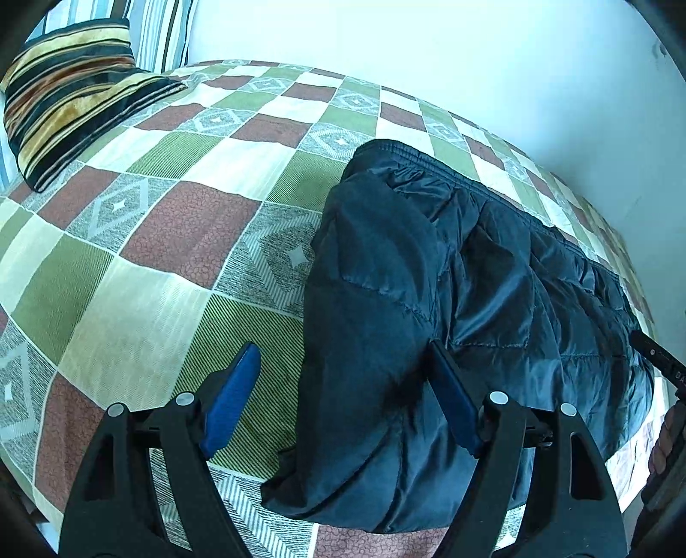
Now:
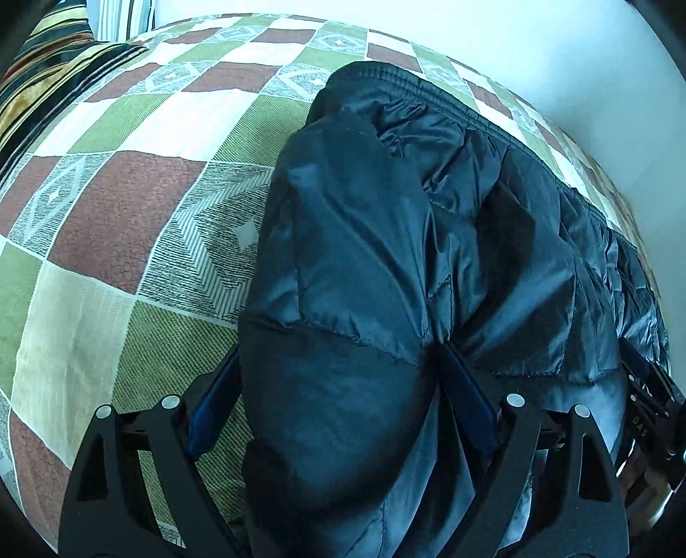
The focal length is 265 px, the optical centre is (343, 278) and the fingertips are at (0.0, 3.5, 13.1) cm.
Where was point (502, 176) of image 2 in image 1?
[480, 221]
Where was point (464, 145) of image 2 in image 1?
[451, 199]
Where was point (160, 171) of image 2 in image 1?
[224, 203]
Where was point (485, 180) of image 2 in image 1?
[466, 224]
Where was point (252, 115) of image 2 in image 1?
[292, 167]
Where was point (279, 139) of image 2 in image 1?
[316, 189]
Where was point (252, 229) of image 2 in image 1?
[300, 253]
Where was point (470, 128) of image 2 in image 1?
[456, 187]
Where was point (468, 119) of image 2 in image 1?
[455, 180]
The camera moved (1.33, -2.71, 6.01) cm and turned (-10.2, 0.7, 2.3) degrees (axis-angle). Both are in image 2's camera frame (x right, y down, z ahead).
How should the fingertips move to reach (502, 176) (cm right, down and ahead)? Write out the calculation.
In image 1: (480, 221)
Lens distortion: too large to triangulate
Depth ≈ 14.2 cm
Right of the camera ≈ 10.5 cm
Down from the camera ≈ -6.7 cm
Offset = (right, down, depth) - fingertips = (10.5, -6.7, 14.2) - (0.0, 3.5, 13.1) = (10.5, -10.2, 1.1) cm
If I closed now, would that point be between the fingertips? no
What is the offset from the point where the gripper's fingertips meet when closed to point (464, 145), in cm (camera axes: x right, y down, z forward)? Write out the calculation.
In image 1: (451, 199)
Lens distortion: too large to triangulate
Depth ≈ 13.8 cm
Right of the camera ≈ 7.6 cm
Down from the camera ≈ -8.3 cm
Offset = (right, down, depth) - fingertips = (7.6, -8.3, 13.8) - (0.0, 3.5, 13.1) = (7.6, -11.8, 0.7) cm
If I closed now, would that point be between the fingertips? no
